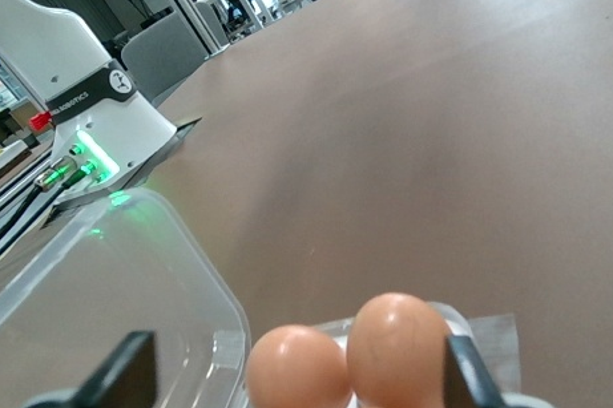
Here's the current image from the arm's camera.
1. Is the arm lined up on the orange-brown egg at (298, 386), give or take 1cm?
nope
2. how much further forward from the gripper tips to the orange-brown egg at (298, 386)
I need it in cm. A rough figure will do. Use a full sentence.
Along the gripper's pointing direction, the orange-brown egg at (298, 386) lies ahead of the fingertips by 2cm.
